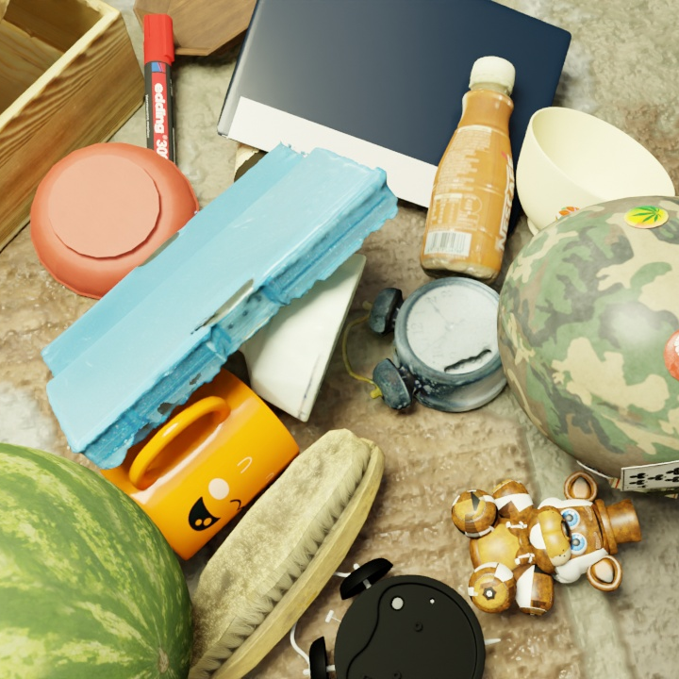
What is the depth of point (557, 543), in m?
0.516
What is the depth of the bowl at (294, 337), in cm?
56.6
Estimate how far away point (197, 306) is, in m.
0.531
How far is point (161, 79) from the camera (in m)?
0.670
